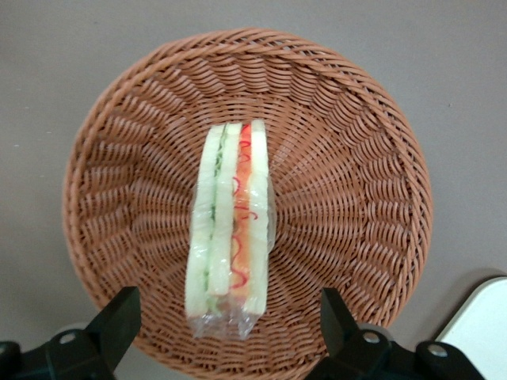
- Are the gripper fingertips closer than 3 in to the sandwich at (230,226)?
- Yes.
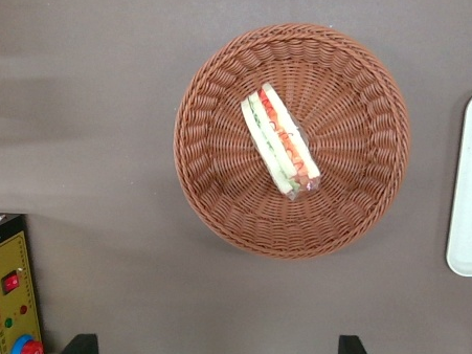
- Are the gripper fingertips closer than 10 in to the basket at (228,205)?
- No.
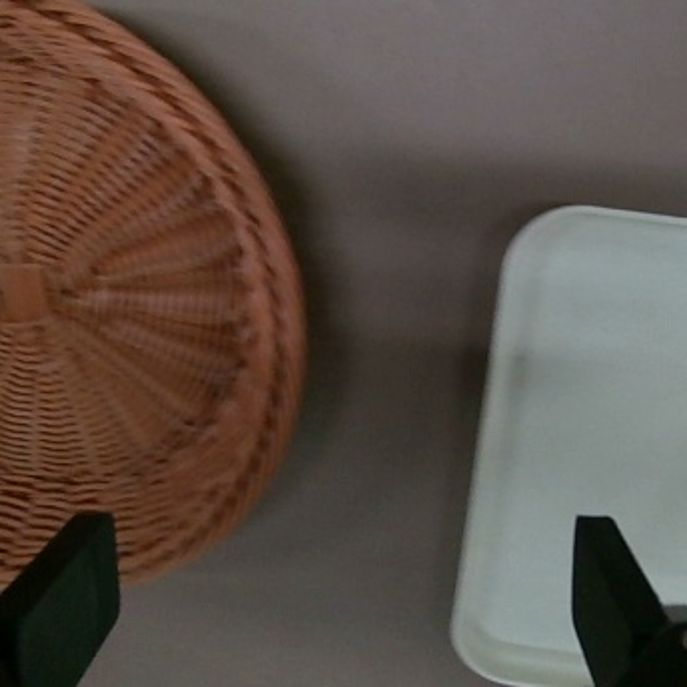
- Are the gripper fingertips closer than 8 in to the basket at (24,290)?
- No.
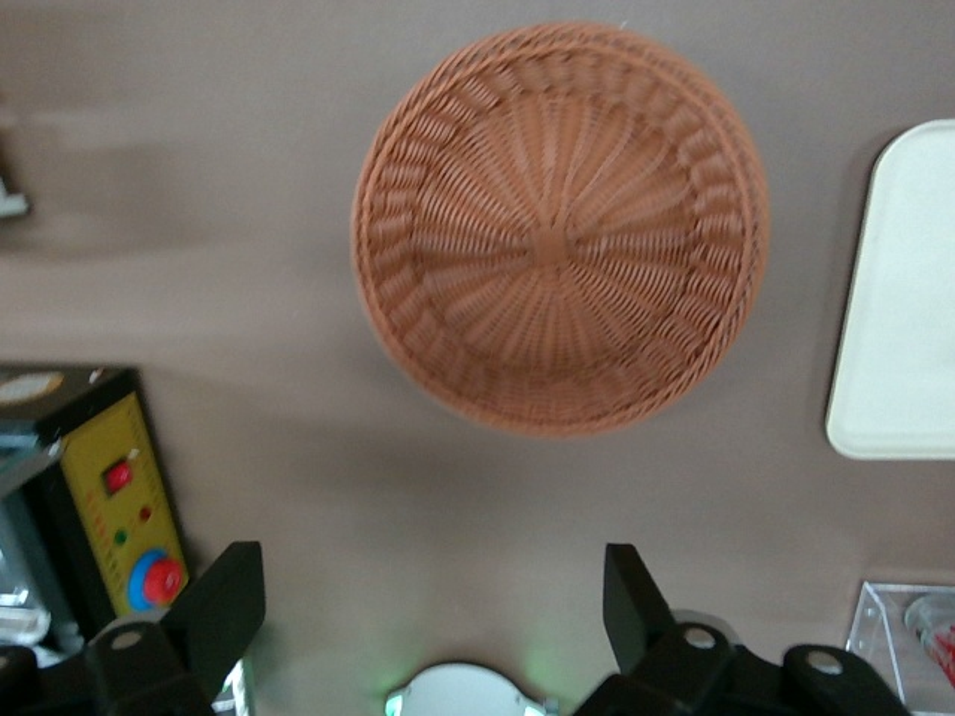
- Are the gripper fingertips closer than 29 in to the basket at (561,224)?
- Yes.
